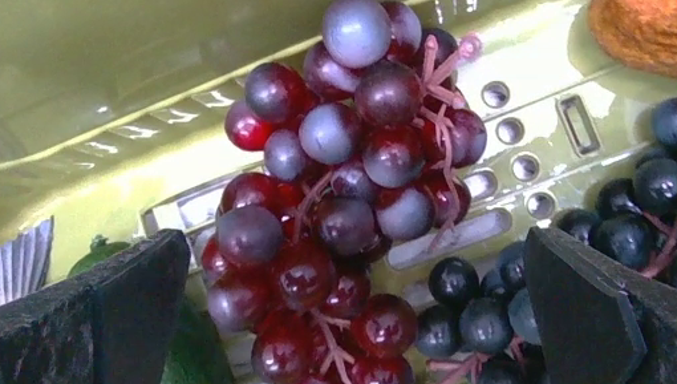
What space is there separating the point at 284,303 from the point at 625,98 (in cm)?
14.8

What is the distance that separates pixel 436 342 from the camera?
7.75 inches

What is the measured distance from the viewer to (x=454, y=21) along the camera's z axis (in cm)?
21.5

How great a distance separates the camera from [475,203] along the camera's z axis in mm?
226

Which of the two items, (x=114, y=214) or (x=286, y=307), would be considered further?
(x=114, y=214)

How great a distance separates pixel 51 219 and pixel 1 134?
0.073 m

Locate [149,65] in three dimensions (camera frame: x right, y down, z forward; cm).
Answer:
(-5.8, -3.9, 17.9)

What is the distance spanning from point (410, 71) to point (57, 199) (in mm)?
172

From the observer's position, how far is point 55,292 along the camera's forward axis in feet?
0.340

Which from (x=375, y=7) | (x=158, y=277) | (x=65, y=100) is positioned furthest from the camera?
(x=65, y=100)

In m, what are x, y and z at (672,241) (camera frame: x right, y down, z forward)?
(0.109, 0.016, 0.180)

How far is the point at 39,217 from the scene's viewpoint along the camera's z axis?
25.8cm

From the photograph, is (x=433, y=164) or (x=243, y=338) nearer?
(x=433, y=164)

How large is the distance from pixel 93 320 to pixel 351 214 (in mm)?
90

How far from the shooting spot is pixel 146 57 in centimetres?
17.4

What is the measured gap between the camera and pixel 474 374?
19.8cm

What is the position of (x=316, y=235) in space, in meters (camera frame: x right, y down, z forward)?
(-0.007, 0.014, 0.182)

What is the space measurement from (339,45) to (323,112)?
2.4 cm

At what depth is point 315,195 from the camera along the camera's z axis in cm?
19.0

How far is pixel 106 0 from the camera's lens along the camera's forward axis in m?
0.143

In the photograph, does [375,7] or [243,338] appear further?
[243,338]

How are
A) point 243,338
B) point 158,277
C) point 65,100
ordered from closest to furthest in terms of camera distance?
1. point 158,277
2. point 65,100
3. point 243,338

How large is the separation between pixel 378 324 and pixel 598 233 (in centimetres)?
8.0
